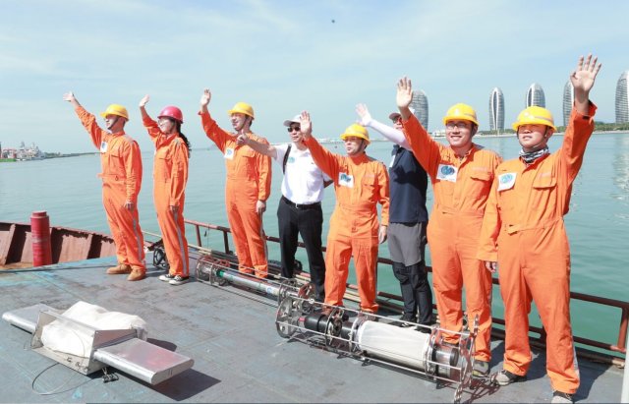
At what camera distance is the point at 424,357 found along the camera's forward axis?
277 centimetres

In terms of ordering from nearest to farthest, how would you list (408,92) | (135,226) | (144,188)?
(408,92)
(135,226)
(144,188)

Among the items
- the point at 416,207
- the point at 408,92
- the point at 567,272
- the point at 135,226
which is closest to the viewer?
the point at 567,272

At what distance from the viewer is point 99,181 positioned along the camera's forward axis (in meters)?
43.0

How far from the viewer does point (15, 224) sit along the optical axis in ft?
28.9

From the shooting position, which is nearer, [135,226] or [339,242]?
[339,242]

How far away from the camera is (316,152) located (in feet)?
12.4

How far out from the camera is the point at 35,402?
9.18 ft

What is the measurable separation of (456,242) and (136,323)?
2.42 m

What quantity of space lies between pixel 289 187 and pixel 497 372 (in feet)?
8.08

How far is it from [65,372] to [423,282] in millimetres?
2762

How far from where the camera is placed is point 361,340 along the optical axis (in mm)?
3072

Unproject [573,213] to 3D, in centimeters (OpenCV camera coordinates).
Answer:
(1076, 49, 1833)

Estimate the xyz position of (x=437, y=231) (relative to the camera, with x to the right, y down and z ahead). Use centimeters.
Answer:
(88, 21, 313)

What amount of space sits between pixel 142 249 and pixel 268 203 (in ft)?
58.9

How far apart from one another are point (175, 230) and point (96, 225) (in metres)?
18.0

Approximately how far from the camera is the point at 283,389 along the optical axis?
2.85m

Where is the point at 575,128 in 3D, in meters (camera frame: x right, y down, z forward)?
(1.44, -0.41, 2.44)

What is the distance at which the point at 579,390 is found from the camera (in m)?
2.77

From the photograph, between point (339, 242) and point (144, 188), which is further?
point (144, 188)

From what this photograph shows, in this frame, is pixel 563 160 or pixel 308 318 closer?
pixel 563 160

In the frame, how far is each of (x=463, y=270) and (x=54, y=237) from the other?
7978 mm

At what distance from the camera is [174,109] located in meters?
5.05
